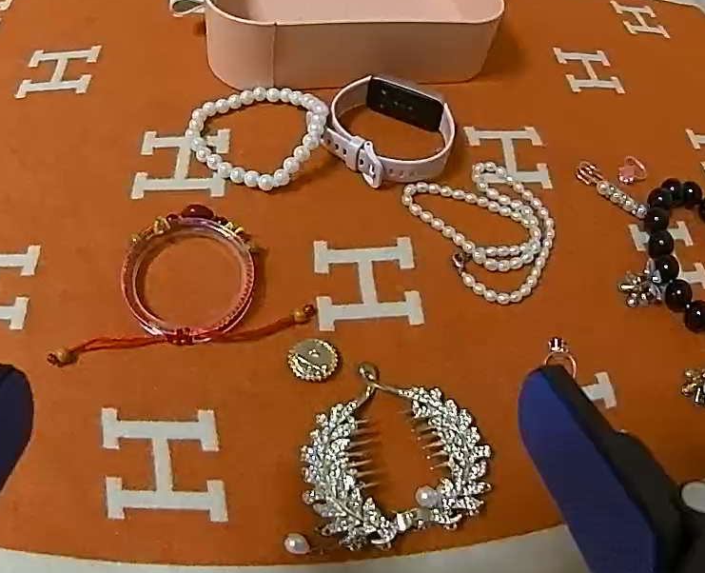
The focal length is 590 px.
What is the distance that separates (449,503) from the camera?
214 millimetres

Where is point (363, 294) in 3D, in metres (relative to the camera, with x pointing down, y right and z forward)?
(0.004, 0.005, 0.259)

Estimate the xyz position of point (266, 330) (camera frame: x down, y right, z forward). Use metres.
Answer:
(0.019, -0.035, 0.243)

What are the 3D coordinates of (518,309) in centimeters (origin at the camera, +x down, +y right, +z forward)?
(1.2, 7.7, 26.5)

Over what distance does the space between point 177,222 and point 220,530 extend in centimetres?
13.8

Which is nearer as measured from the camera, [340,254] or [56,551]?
[56,551]

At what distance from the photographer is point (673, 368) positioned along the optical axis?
0.259m

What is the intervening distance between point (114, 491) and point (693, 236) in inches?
12.75

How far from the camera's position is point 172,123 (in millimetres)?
293

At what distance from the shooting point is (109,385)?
0.222m

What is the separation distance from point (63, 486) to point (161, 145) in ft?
0.582

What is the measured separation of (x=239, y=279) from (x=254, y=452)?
7.7 centimetres

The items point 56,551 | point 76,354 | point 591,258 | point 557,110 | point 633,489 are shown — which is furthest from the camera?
point 557,110

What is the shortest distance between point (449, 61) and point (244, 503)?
0.257m

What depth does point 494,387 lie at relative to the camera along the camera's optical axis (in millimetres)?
245

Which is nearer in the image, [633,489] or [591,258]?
[633,489]

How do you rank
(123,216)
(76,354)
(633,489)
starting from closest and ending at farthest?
(633,489) < (76,354) < (123,216)

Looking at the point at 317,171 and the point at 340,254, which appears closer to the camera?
the point at 340,254

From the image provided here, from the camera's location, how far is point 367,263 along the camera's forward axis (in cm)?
26.7

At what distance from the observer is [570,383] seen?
108 mm

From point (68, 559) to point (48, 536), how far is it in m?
0.012

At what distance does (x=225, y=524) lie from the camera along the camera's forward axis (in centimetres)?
20.4

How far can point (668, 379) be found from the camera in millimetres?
256
